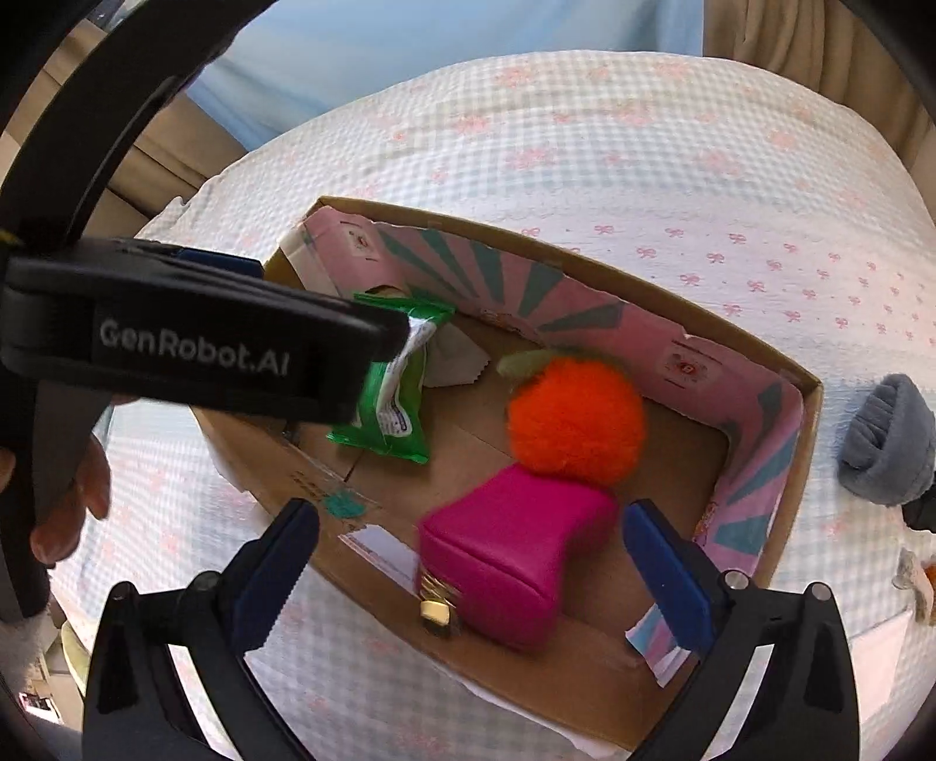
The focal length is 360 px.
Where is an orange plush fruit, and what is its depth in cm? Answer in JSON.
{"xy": [577, 419], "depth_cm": 16.0}
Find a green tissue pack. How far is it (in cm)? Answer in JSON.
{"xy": [392, 404], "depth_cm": 21.3}
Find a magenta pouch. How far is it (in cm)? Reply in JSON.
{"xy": [515, 556], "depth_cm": 11.7}
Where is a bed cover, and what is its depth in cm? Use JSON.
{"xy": [644, 176], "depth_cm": 25.5}
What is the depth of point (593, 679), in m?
0.12
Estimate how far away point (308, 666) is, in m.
0.21
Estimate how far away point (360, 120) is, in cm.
42.6
